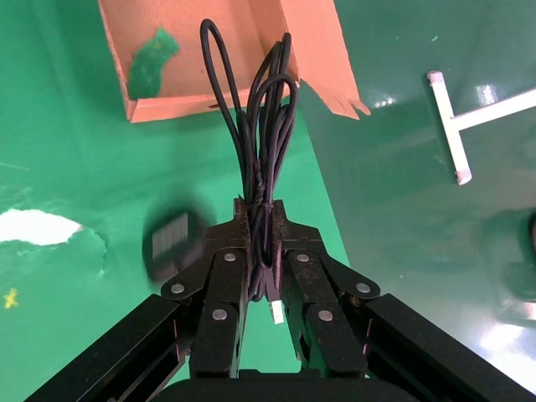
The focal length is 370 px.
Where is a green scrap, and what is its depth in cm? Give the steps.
Location: (149, 59)
Edges: (133, 57), (162, 71)
Size in the image = √((162 - 133)² + (71 - 57)²) = 32 px
Physical size ≈ 3.2 cm
Depth = focal length × physical size / size in the image = 370 × 3.2 / 32 = 37.0 cm
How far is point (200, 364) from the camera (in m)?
0.074
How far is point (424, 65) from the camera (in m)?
1.206
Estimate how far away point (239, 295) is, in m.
0.096
